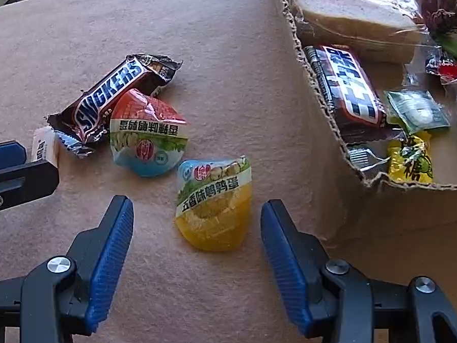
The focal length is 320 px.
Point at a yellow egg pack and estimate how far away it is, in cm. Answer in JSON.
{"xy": [214, 206], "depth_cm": 12.5}
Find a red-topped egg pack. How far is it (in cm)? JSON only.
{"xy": [148, 135], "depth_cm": 15.2}
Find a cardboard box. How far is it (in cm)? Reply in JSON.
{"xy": [446, 206], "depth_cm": 7.3}
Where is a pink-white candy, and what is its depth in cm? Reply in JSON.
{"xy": [44, 150], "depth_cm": 17.5}
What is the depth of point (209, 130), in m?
0.168
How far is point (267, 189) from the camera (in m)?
0.141
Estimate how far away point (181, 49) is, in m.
0.214
